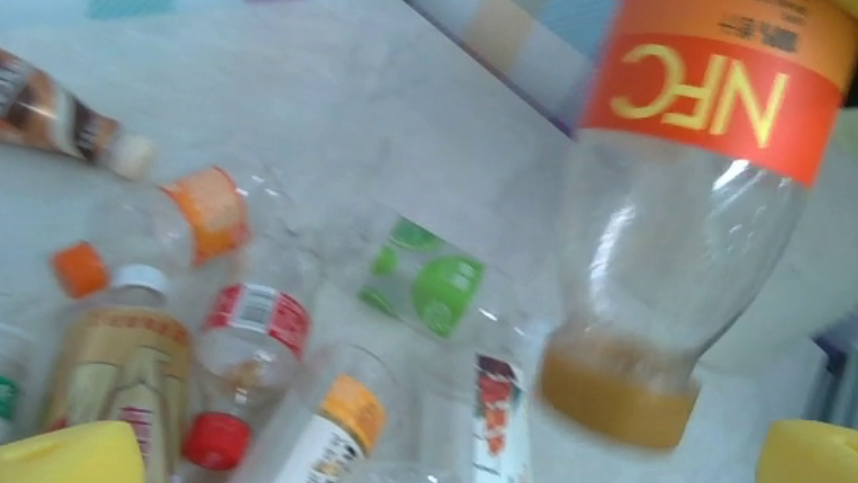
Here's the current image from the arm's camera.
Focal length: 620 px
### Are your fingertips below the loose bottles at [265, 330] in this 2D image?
Yes.

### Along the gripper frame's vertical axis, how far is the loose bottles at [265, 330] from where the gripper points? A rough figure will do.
For the arm to point straight at the loose bottles at [265, 330], its up/down shift in the gripper's frame is 13 cm down.

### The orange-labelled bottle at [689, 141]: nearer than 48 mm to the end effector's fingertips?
No

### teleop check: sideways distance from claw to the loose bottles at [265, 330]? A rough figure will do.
Roughly 10 cm to the left.

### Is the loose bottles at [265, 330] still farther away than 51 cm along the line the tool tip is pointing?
No

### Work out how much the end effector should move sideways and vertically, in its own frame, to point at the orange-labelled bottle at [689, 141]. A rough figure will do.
The gripper should go 5 cm to the right and 3 cm up.

